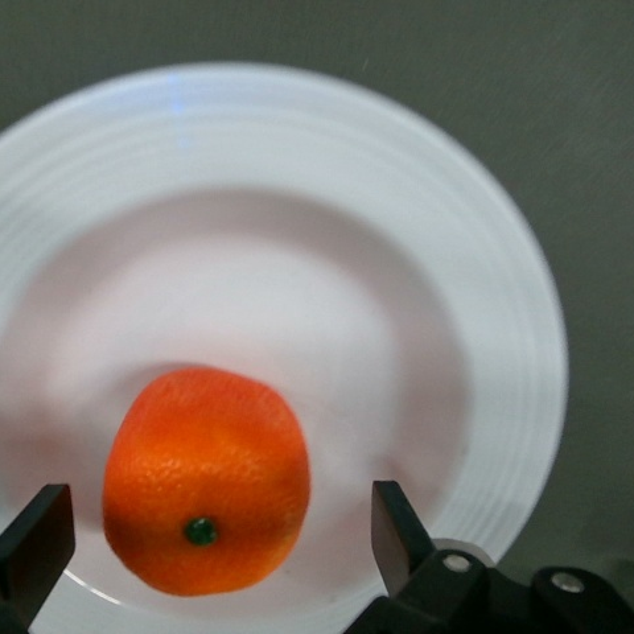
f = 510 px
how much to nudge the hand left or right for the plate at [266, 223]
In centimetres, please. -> Right by 1.3 centimetres
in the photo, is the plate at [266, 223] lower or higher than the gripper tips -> Higher
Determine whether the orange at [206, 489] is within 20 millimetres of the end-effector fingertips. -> No
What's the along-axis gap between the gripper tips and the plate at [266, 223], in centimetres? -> 0.7 centimetres
